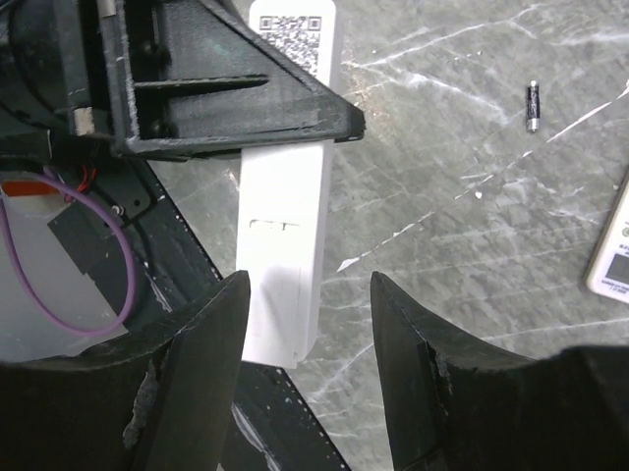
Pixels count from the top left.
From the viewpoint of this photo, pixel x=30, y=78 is 7in away.
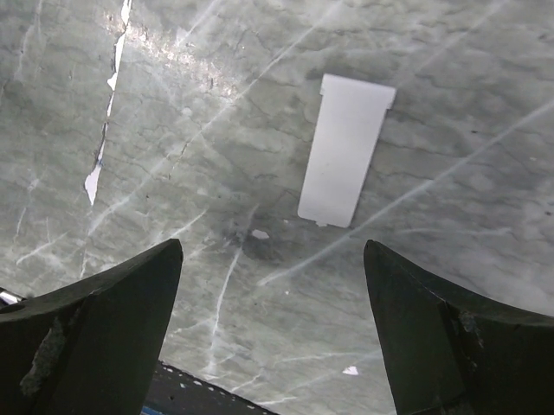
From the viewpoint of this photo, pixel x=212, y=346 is 8in away.
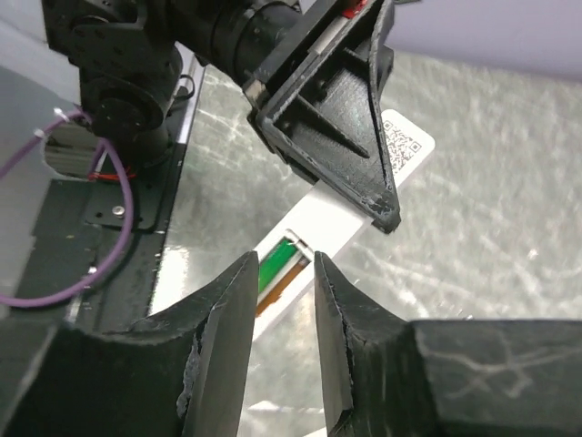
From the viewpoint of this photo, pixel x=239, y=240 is 15in away.
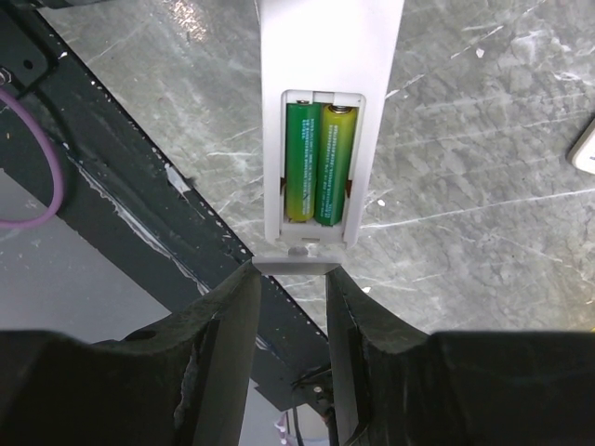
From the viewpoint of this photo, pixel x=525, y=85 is 11in away.
